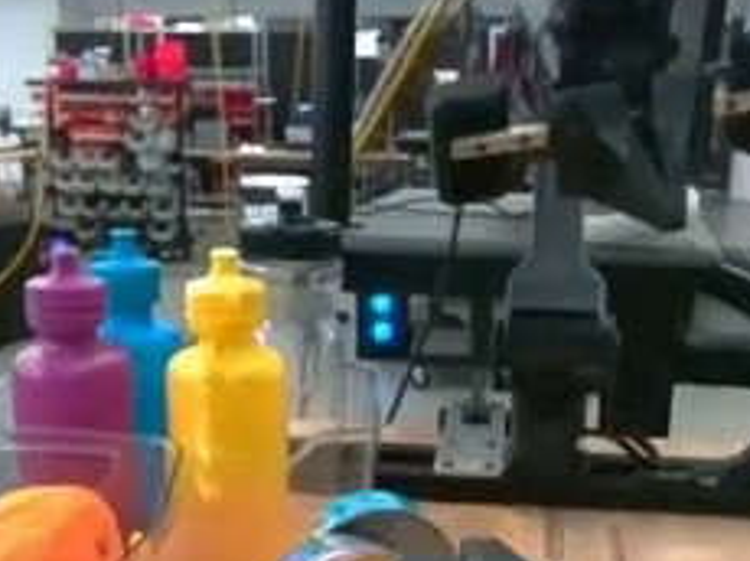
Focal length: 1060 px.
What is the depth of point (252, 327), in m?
0.62
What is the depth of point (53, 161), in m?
5.04
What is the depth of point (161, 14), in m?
5.14
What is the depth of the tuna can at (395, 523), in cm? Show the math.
Physical size ≈ 6.1 cm
Endpoints: (330, 507), (444, 535)
Apparent size = √((444 - 330)² + (535 - 507)²) = 117 px
Distance = focal length · physical size / apparent size = 1060 · 6.1 / 117 = 55.3 cm
